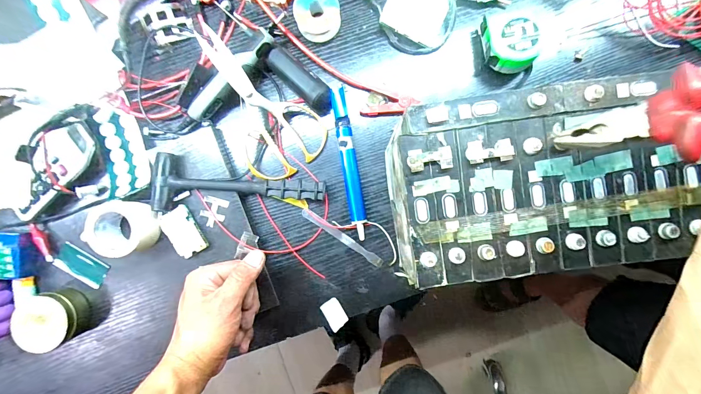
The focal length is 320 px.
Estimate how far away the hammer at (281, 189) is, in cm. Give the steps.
Edge pixels: (151, 183), (325, 183)
Actual size parallel to the image plane ≈ 20.8 cm
Apparent size = 325 − 151 = 174 px
Depth = focal length × actual size / apparent size = 320 × 20.8 / 174 = 38.3 cm
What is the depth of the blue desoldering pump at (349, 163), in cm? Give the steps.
Edge pixels: (336, 85), (362, 241)
Actual size parallel to the image plane ≈ 19.6 cm
Apparent size = √((362 − 336)² + (241 − 85)²) = 158 px
Depth = focal length × actual size / apparent size = 320 × 19.6 / 158 = 39.7 cm
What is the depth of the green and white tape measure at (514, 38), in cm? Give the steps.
Edge pixels: (510, 11), (510, 74)
Actual size parallel to the image plane ≈ 7.4 cm
Apparent size = 74 − 11 = 63 px
Depth = focal length × actual size / apparent size = 320 × 7.4 / 63 = 37.6 cm
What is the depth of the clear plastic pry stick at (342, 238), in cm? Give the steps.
Edge pixels: (302, 209), (383, 265)
Actual size parallel to the image plane ≈ 12.5 cm
Apparent size = √((383 − 302)² + (265 − 209)²) = 98 px
Depth = focal length × actual size / apparent size = 320 × 12.5 / 98 = 40.8 cm
